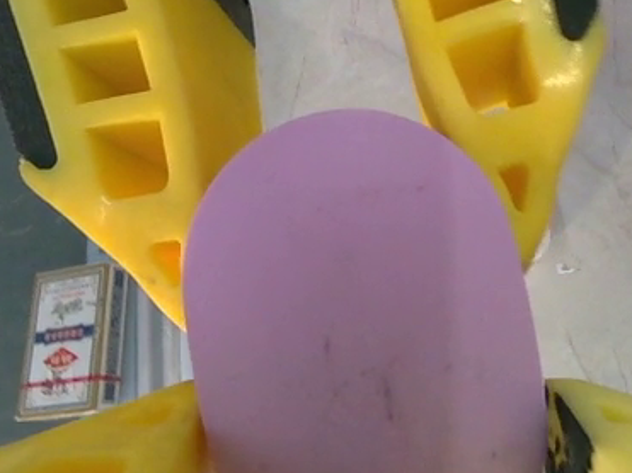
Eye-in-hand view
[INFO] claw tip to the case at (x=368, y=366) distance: 21 mm
